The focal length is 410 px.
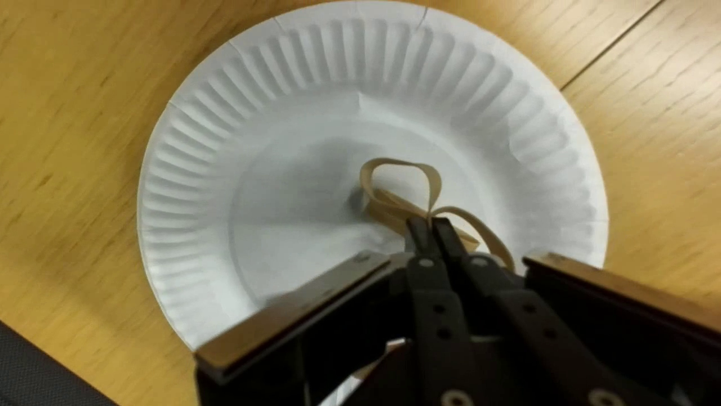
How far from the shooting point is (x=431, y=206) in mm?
201

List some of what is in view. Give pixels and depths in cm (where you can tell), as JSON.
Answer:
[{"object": "fluted white paper plate", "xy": [281, 186], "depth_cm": 20.7}, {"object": "flattened band", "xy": [385, 212]}]

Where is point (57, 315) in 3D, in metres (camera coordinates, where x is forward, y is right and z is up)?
(0.253, -0.185, -0.068)

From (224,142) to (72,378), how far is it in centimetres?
20.0

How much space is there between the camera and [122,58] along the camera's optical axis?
0.644ft

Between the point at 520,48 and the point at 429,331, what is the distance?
14.1 centimetres

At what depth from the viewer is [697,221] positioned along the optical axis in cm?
19.1

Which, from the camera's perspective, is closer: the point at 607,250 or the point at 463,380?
the point at 463,380

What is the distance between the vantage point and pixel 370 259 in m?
0.125

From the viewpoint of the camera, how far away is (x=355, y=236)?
0.699 feet

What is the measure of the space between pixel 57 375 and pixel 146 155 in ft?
0.585

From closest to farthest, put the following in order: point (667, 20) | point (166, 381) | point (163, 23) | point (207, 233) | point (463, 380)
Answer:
point (463, 380) → point (667, 20) → point (163, 23) → point (207, 233) → point (166, 381)

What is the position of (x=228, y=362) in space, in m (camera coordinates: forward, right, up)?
(0.079, -0.025, -0.030)

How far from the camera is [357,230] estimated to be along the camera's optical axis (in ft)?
0.695

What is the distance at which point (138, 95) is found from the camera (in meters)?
0.201

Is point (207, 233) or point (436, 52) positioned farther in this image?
point (207, 233)

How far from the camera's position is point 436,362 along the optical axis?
0.249 feet

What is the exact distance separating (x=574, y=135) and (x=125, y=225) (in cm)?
22.9
